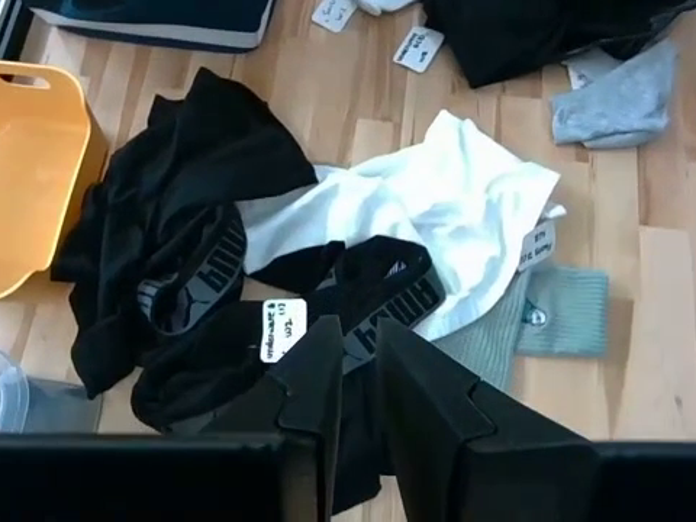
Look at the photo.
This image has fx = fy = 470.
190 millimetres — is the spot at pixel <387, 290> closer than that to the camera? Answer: No
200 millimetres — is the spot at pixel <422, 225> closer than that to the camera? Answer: No
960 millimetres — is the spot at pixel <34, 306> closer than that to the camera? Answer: Yes
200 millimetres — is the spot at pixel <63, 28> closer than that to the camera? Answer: No
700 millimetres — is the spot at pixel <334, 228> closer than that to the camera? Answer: Yes
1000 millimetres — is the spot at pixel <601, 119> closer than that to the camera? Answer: Yes
